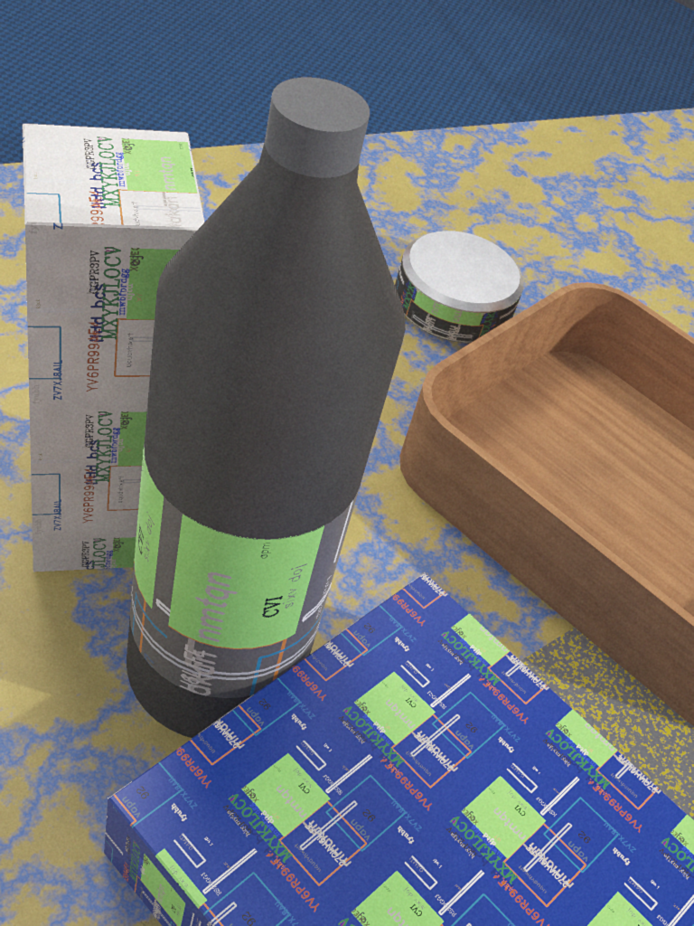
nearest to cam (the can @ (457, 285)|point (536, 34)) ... the can @ (457, 285)
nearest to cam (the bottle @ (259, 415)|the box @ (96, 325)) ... the bottle
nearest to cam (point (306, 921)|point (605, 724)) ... point (306, 921)
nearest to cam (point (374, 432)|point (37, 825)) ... point (374, 432)
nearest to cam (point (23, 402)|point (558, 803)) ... point (558, 803)
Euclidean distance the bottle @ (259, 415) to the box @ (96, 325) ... 12.4 cm
